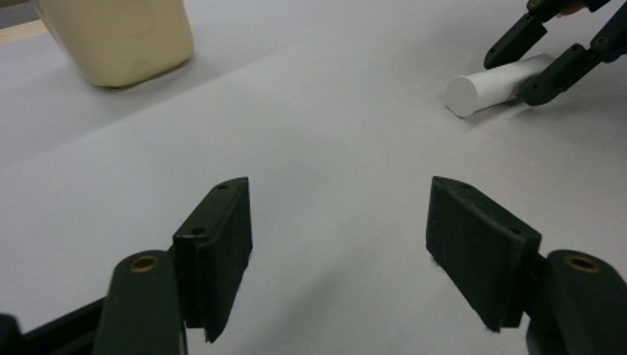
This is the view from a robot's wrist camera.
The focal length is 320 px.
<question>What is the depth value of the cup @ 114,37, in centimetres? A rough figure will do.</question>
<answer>21 centimetres</answer>
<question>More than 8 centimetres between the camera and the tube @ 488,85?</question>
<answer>Yes</answer>
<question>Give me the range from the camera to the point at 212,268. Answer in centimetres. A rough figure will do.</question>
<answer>7 centimetres</answer>
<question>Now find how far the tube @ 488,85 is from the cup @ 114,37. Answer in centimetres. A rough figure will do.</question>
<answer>25 centimetres</answer>
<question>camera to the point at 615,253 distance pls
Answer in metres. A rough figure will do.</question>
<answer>0.15 metres</answer>
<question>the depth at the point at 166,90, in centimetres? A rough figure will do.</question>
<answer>24 centimetres</answer>
